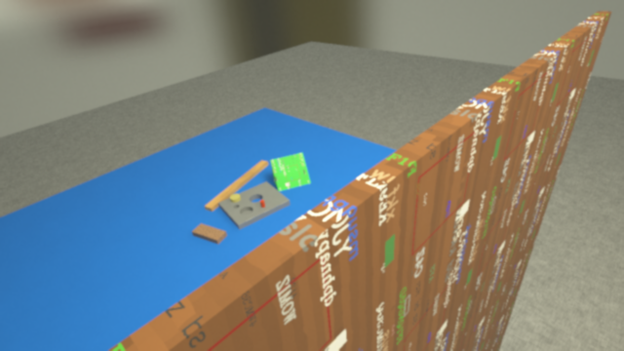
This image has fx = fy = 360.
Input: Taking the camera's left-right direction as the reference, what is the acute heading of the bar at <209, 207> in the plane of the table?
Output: about 61 degrees
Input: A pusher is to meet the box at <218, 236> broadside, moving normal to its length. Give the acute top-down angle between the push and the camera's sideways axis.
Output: about 59 degrees
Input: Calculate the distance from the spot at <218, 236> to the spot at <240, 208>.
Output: about 104 millimetres
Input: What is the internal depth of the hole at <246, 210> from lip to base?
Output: about 12 millimetres
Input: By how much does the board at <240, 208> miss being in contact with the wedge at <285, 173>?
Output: about 10 millimetres
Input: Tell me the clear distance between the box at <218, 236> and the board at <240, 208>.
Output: about 31 millimetres
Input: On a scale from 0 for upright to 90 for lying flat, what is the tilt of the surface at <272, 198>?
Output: about 90 degrees
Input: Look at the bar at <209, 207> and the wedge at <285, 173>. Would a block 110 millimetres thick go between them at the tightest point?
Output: no
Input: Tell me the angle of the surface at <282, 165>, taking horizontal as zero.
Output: about 52 degrees
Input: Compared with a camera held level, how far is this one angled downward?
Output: about 32 degrees
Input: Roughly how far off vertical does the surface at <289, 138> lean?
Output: about 90 degrees
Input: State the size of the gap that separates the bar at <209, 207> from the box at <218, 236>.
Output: about 61 millimetres
